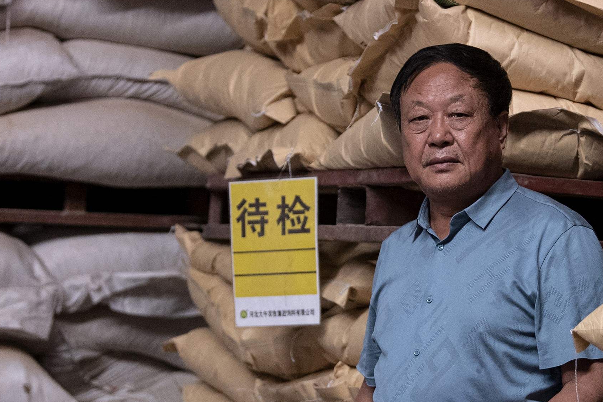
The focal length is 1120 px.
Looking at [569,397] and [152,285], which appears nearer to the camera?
[569,397]

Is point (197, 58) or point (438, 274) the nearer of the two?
point (438, 274)

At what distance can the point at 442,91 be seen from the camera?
8.18 ft

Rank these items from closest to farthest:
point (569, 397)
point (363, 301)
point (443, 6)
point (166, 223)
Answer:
1. point (569, 397)
2. point (443, 6)
3. point (363, 301)
4. point (166, 223)

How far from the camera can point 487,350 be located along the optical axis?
2.36 meters

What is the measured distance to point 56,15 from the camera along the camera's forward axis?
478cm

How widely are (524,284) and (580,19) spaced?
81cm

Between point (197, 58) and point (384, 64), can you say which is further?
point (197, 58)

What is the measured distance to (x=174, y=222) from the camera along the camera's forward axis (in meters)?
4.91

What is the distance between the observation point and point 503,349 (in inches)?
92.7

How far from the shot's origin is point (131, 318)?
4.84 meters

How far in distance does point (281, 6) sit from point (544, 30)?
4.21 feet

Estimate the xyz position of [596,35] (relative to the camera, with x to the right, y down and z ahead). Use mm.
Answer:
(753, -425, 2805)

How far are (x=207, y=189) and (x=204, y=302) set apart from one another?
117cm

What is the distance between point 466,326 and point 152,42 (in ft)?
9.59

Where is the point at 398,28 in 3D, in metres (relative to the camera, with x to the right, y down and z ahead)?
(0.25, -0.45, 2.90)

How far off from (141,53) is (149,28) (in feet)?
0.39

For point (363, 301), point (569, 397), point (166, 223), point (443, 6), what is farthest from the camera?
point (166, 223)

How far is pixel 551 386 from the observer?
236cm

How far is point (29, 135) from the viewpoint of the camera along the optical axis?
4.54 m

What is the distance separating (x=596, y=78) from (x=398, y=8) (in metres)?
0.54

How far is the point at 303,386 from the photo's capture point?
334cm

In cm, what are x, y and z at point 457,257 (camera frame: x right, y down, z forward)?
(35, 13, 248)
